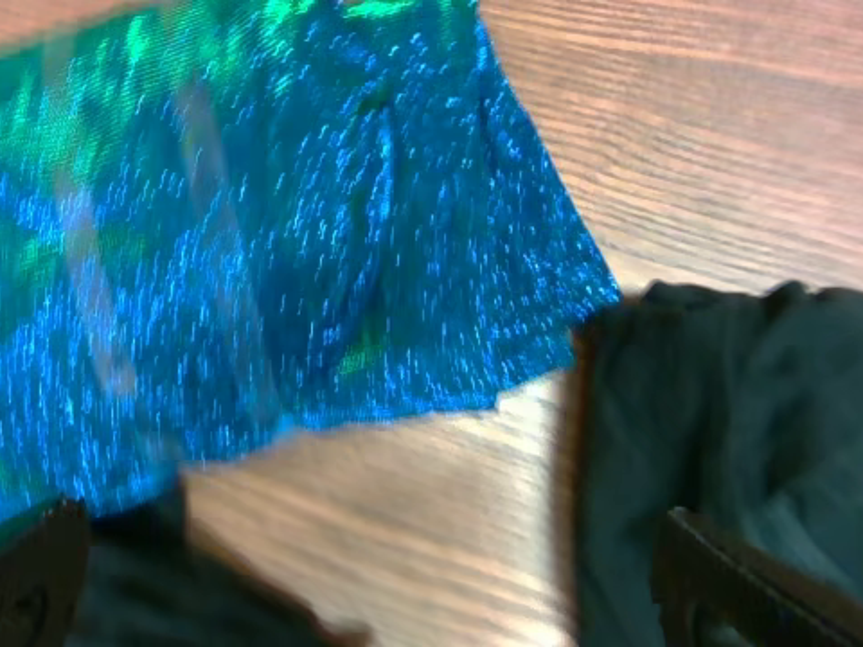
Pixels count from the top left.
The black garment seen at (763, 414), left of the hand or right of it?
right
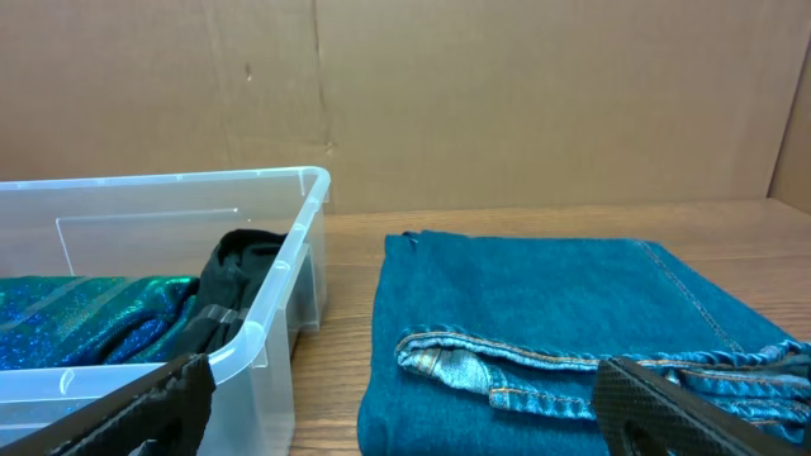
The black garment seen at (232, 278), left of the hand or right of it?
left
